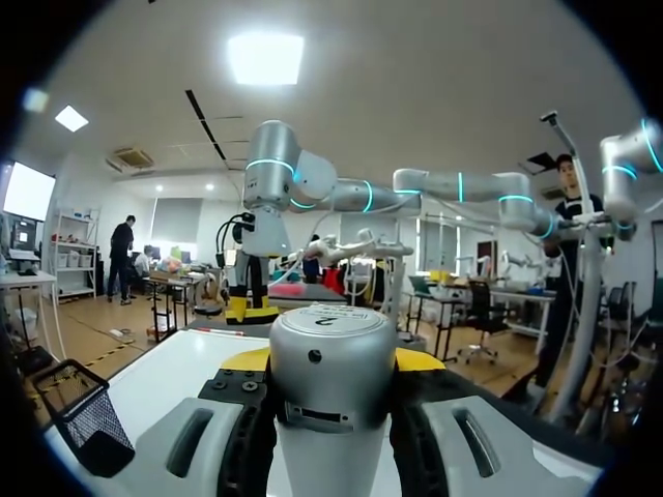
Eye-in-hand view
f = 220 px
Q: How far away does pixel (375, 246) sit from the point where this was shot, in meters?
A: Somewhere near 1.681 m.
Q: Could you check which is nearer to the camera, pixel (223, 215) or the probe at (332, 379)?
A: The probe at (332, 379) sits closer.
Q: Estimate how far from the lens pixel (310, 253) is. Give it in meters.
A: About 1.713 m.
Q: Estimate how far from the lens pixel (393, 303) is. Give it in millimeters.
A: Looks like 2250 mm.
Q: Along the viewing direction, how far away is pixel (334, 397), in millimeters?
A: 66 mm or so.
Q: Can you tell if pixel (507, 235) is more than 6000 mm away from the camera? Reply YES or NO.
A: NO.
